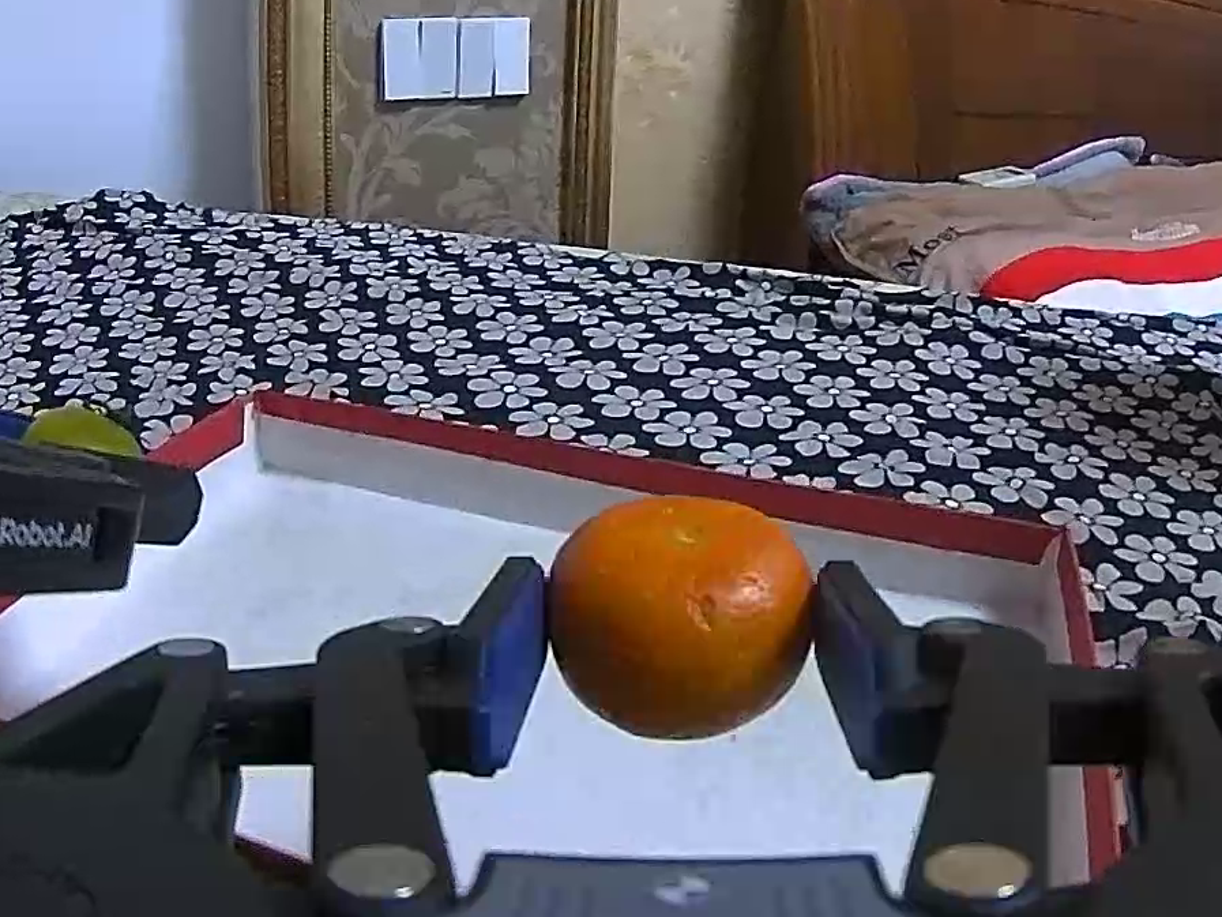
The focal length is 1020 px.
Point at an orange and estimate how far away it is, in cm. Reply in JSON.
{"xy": [681, 615], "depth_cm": 12.4}
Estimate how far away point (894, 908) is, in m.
0.06
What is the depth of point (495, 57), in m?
1.11
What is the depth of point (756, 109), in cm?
136.1
